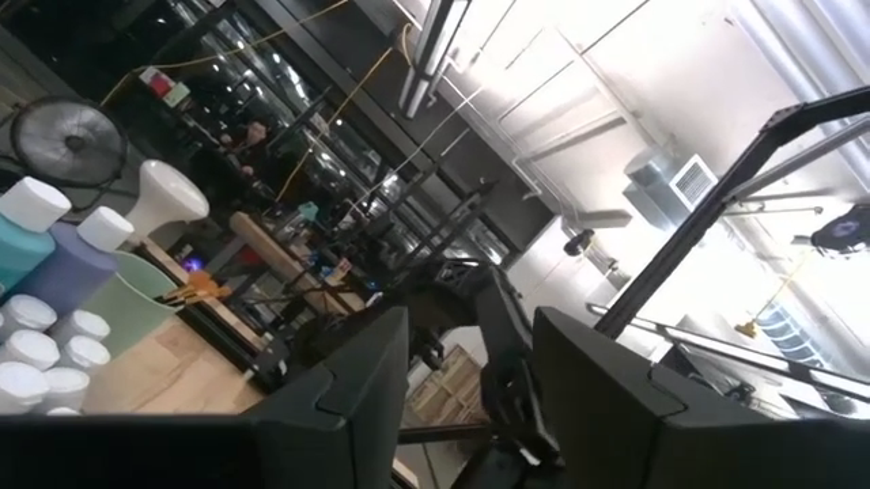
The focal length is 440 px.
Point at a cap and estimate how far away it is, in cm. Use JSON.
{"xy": [103, 228], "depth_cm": 30.9}
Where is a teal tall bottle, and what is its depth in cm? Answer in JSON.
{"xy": [34, 204], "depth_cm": 26.2}
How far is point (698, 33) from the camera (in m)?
2.132
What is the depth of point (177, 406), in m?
0.493
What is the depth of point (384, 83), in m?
4.559
